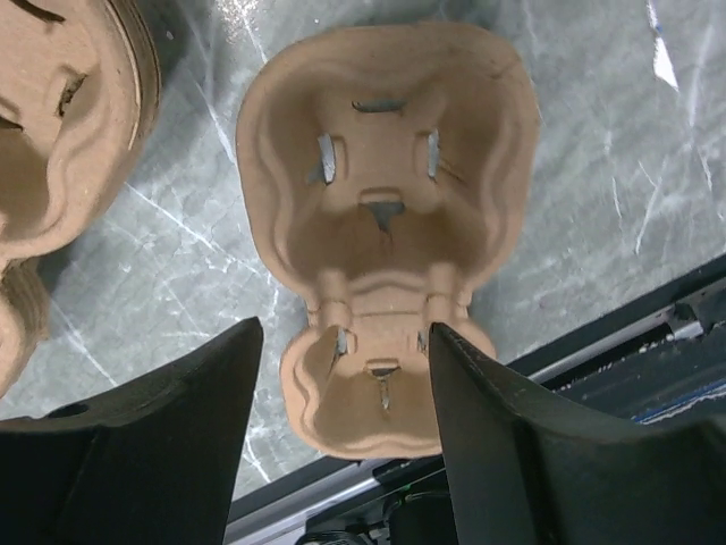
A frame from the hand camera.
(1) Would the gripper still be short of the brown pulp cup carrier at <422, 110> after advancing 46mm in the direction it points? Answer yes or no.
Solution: Yes.
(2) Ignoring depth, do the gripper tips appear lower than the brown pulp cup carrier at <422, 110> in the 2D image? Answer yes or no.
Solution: Yes.
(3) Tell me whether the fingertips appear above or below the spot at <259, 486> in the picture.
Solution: Above.
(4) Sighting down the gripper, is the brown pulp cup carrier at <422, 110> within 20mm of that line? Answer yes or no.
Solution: No.
